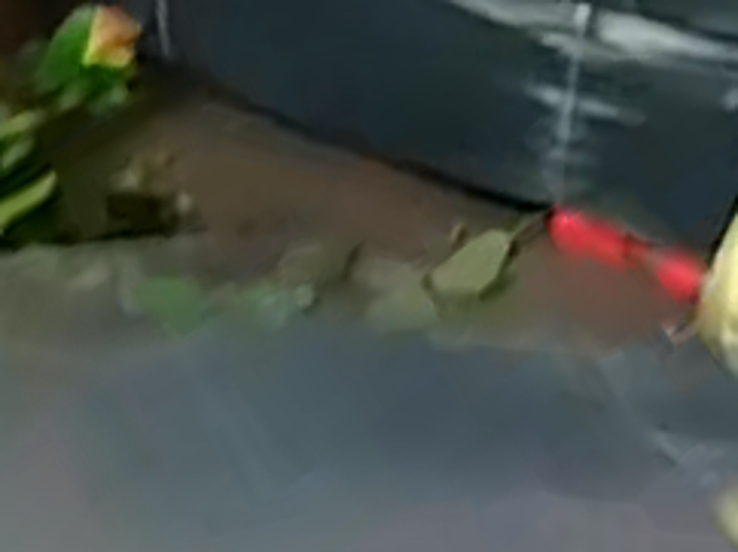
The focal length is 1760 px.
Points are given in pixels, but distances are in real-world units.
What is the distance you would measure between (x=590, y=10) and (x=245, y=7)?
0.872 feet

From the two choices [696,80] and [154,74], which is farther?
[154,74]

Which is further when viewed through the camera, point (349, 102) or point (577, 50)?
point (349, 102)

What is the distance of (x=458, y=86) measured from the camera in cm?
117.1

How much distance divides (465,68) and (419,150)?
73 mm

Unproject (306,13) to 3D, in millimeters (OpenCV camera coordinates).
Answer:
(-43, -180, 1210)

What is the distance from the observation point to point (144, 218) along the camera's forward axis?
40.74 inches

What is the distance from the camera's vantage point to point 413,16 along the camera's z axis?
3.834 feet

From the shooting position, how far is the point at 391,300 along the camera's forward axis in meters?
1.109

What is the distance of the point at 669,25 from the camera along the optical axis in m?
1.076

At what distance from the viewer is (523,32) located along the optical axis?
112.7cm

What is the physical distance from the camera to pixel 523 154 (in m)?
1.160

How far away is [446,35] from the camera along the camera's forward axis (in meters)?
1.159

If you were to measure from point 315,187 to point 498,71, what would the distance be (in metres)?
0.156

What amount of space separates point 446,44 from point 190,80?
23.0 centimetres

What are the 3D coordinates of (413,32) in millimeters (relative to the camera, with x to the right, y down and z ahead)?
(29, -163, 1174)

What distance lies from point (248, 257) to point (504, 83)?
22.1cm

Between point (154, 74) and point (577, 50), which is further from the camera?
point (154, 74)

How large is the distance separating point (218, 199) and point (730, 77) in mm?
366

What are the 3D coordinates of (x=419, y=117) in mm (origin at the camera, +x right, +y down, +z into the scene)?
(34, -108, 1199)

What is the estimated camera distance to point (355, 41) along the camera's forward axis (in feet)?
3.936
